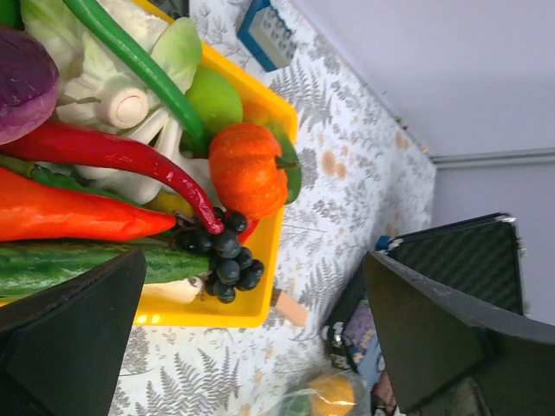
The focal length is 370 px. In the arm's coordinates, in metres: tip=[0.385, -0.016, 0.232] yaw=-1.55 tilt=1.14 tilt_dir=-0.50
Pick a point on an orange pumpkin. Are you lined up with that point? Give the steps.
Orange pumpkin: at (246, 162)
Spot straight below the gripper: (102, 246)
Error right in the image ≈ 0.092 m
Error up in the image ≈ 0.061 m
Image right, in the arm's axes = (cos(yaw), sin(yaw)) = (cos(-1.55), sin(-1.55)) = (0.021, -1.000)
Image up, in the arm's axes = (-sin(yaw), cos(yaw)) = (1.000, 0.021)
Move = error right · image right + error up · image up = 0.092 · (0.021, -1.000) + 0.061 · (1.000, 0.021) = (0.063, -0.091) m
Goal = tip + move = (0.385, -0.016) + (0.063, -0.091) = (0.448, -0.107) m
Distance to move = √(0.063² + (-0.091)²) = 0.111 m
Lined up (within 0.02 m)? 0.111 ≥ 0.02, so no
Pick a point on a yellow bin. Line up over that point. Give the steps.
Yellow bin: at (205, 312)
Spot straight below the gripper: (102, 246)
Error right in the image ≈ 0.114 m
Error up in the image ≈ -0.066 m
Image right, in the arm's axes = (cos(yaw), sin(yaw)) = (cos(-1.55), sin(-1.55)) = (0.021, -1.000)
Image up, in the arm's axes = (-sin(yaw), cos(yaw)) = (1.000, 0.021)
Move = error right · image right + error up · image up = 0.114 · (0.021, -1.000) + (-0.066) · (1.000, 0.021) = (-0.064, -0.115) m
Goal = tip + move = (0.385, -0.016) + (-0.064, -0.115) = (0.321, -0.131) m
Distance to move = √((-0.064)² + (-0.115)²) = 0.132 m
Lined up before the move (within 0.02 m)? 0.132 ≥ 0.02, so no
